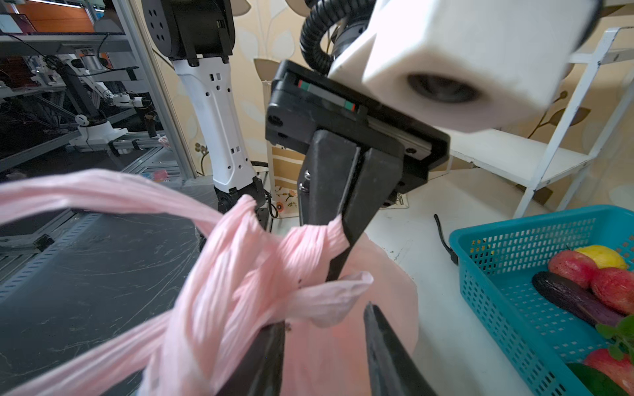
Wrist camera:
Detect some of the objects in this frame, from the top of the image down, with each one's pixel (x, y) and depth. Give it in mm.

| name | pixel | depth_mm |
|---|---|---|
| teal plastic basket | [499, 261] | 391 |
| red apple | [577, 267] | 363 |
| purple eggplant | [562, 292] | 346 |

